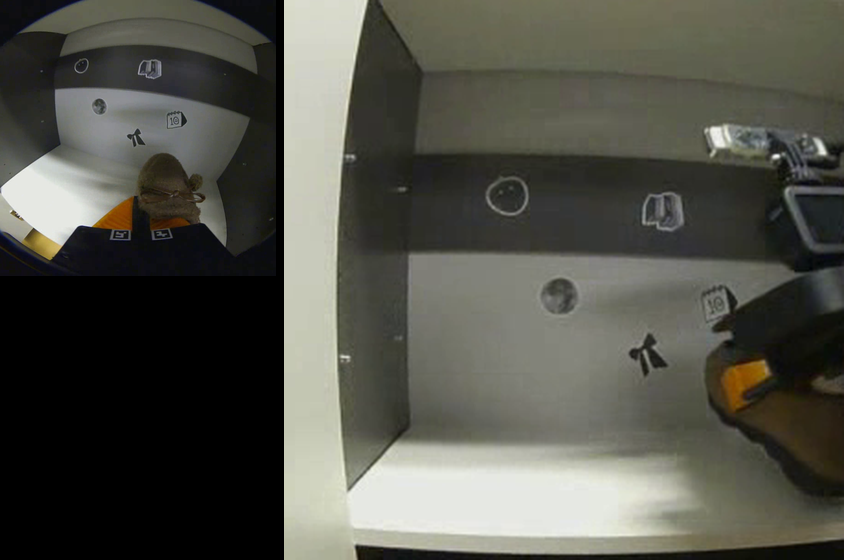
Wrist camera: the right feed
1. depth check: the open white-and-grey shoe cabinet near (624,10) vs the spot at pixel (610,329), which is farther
The spot at pixel (610,329)
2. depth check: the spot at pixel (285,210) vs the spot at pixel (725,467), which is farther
The spot at pixel (725,467)
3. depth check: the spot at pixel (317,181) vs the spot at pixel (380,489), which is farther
The spot at pixel (380,489)
